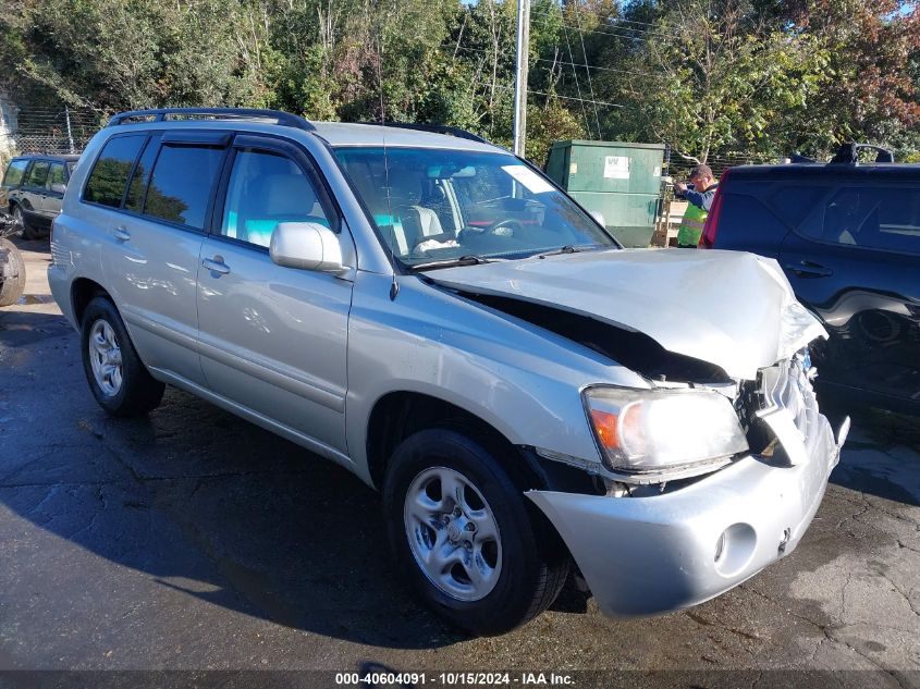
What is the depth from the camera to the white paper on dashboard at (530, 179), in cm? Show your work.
Edges: (501, 168), (554, 189)
Real size across the line of sight ≈ 32.1 cm
Apparent size = √((554 - 501)² + (189 - 168)²) = 57 px
Focal length ≈ 720 px
Depth = focal length · real size / apparent size = 720 · 32.1 / 57 = 405.5 cm
